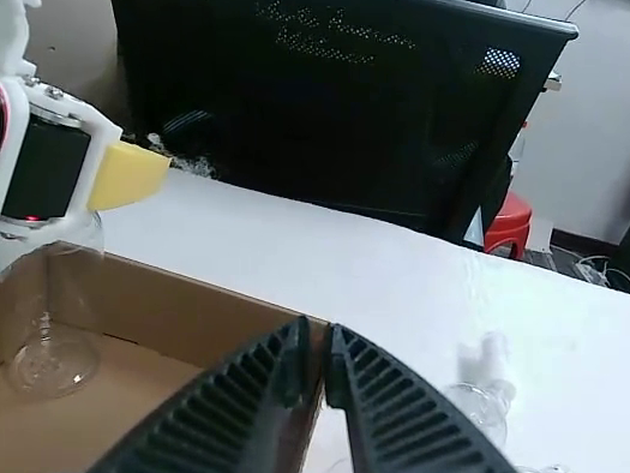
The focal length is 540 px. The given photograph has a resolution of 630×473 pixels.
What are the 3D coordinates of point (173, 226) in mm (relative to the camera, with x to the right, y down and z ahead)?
(-107, -8, 416)

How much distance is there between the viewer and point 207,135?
0.650 meters

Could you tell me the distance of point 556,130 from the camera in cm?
175.9

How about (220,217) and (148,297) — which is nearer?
(148,297)

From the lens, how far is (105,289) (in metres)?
0.286

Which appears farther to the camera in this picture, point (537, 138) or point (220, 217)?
point (537, 138)

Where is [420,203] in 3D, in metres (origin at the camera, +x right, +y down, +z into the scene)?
(0.132, -0.041, 0.675)

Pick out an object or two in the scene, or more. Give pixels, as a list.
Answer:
- black mesh office chair [343,101]

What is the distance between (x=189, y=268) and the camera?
377mm

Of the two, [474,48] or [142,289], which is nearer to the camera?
[142,289]

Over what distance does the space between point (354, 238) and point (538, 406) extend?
0.195 m

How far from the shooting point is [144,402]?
0.278 meters

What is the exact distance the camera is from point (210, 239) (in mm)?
410

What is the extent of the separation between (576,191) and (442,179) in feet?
4.620

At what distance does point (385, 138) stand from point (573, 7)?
1295mm

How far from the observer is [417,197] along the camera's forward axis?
0.671 meters

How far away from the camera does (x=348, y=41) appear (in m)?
0.553

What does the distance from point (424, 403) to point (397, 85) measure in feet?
1.705
